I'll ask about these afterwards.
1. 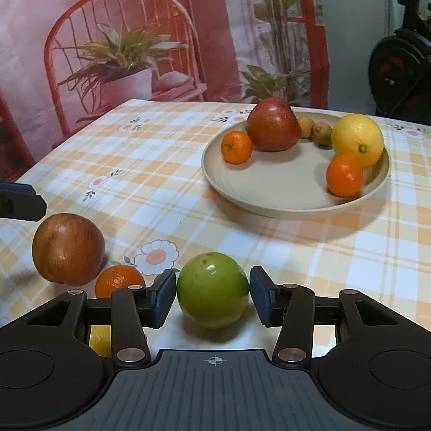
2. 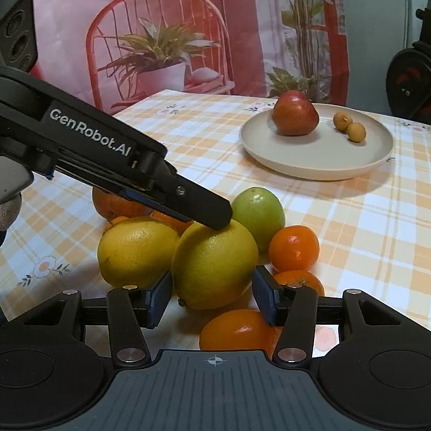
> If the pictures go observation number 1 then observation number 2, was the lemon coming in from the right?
Yes.
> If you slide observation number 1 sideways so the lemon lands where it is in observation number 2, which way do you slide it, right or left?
Left.
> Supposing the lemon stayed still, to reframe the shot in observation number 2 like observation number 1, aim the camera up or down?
Down.
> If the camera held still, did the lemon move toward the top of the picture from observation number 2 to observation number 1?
Yes.
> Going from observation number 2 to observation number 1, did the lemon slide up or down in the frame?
Up.
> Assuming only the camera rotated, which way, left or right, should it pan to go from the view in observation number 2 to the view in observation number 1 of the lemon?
Left.
